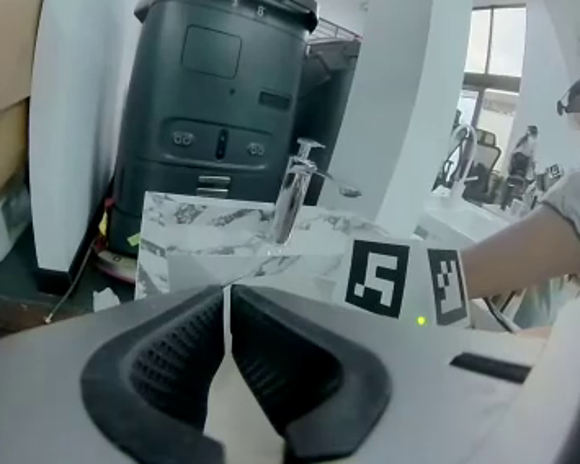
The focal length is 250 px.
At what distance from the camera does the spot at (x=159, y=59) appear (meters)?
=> 0.477 meters.
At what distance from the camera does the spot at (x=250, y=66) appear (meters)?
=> 0.594 meters.
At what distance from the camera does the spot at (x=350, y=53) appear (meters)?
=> 0.849 meters.
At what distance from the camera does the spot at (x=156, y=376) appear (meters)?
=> 0.069 meters.
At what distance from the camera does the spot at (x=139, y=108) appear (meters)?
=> 0.535 meters.
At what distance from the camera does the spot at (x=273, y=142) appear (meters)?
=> 0.772 meters.
